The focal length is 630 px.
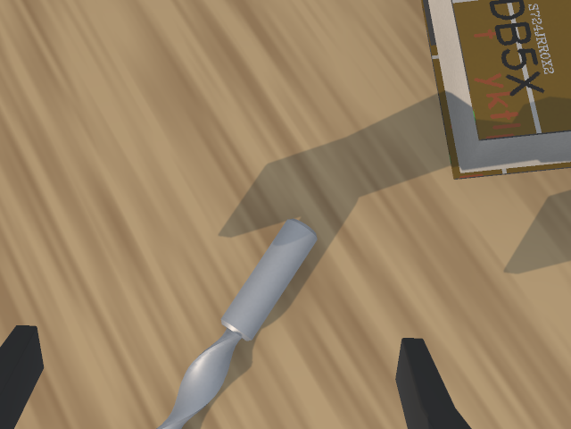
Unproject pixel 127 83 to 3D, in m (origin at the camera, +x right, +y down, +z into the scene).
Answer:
(-0.051, -0.042, 0.201)

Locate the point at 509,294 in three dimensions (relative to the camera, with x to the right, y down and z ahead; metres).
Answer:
(0.062, 0.022, 0.178)

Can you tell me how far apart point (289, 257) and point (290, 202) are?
0.070 ft

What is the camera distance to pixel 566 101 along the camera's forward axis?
162mm

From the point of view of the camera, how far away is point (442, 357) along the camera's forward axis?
6.85 inches

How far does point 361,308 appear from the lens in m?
0.178

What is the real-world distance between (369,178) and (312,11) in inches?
2.37

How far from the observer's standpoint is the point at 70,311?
0.593 ft

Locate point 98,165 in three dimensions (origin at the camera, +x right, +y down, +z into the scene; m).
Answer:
(-0.058, -0.015, 0.194)

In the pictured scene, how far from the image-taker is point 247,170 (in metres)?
0.191

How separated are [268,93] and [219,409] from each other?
9.6 cm

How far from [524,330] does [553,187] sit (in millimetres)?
43

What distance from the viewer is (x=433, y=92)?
0.645 ft

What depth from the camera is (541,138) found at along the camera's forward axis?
0.168 m

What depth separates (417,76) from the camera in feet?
0.651

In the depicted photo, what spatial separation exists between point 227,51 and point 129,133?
0.041 meters

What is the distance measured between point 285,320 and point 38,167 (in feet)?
0.296

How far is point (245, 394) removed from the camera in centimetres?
17.3
